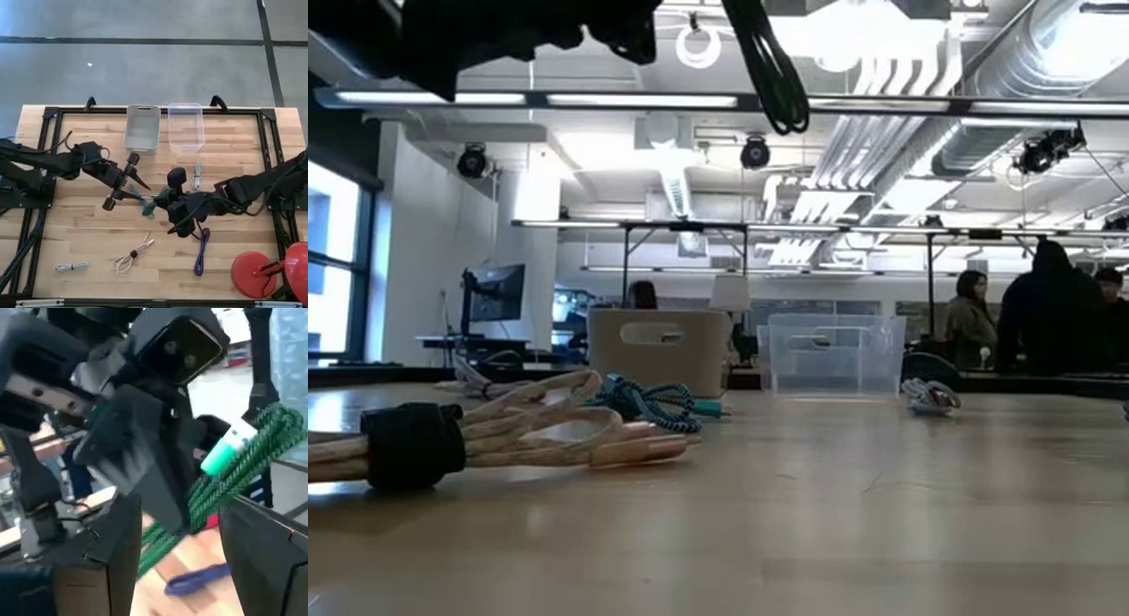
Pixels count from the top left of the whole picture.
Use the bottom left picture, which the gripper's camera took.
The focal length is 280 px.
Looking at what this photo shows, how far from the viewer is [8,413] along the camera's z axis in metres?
0.154

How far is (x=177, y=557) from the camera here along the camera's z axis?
18.90 inches

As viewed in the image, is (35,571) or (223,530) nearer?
(35,571)

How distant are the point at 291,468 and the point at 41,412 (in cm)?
261.3

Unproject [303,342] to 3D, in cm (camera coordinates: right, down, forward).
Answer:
(119.9, -95.8, 219.9)

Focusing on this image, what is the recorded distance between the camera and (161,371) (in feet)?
0.617

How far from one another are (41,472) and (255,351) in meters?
0.553

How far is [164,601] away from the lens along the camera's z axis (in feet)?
1.315

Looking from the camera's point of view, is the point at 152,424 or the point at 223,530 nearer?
the point at 223,530

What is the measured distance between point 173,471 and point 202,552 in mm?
355

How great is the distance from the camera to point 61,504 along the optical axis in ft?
2.192

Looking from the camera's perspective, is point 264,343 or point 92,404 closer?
point 92,404

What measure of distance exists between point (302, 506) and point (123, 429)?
2.004 m

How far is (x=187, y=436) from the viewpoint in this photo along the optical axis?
0.618ft

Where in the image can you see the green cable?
(257, 444)

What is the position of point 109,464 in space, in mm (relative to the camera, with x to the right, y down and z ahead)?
(-28, 1, 172)

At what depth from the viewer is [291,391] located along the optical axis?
239.8 cm

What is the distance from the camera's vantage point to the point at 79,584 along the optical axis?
4.2cm
